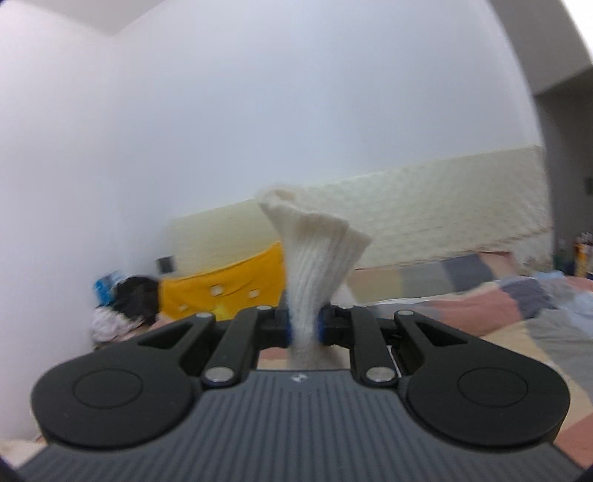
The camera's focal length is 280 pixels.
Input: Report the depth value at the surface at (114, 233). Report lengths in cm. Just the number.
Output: 141.6
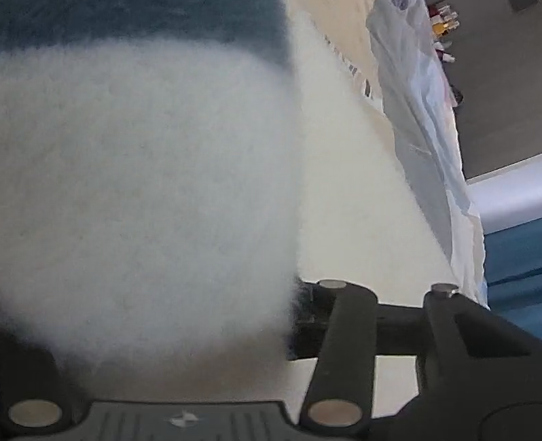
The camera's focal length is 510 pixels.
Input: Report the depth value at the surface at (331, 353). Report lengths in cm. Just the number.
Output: 8.0
